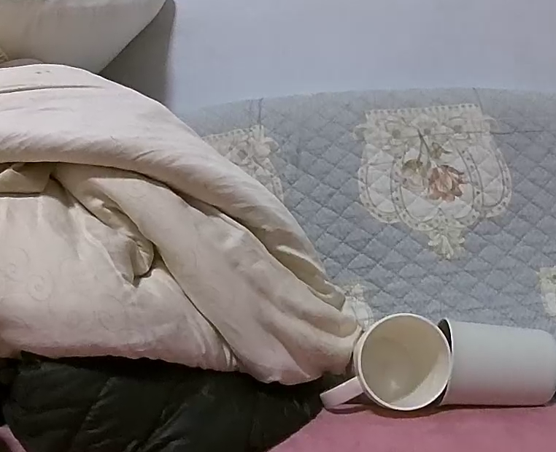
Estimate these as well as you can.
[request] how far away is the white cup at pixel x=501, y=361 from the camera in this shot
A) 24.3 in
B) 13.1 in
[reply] B) 13.1 in
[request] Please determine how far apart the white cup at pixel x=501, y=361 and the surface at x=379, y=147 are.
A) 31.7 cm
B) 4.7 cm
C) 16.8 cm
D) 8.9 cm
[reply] A) 31.7 cm
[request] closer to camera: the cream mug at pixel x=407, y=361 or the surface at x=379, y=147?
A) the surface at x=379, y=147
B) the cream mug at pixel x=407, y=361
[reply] B) the cream mug at pixel x=407, y=361
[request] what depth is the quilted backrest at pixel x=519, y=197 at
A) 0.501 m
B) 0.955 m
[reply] A) 0.501 m
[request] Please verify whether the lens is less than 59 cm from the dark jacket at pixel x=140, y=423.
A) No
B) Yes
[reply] B) Yes
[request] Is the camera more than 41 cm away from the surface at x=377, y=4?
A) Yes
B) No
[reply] A) Yes
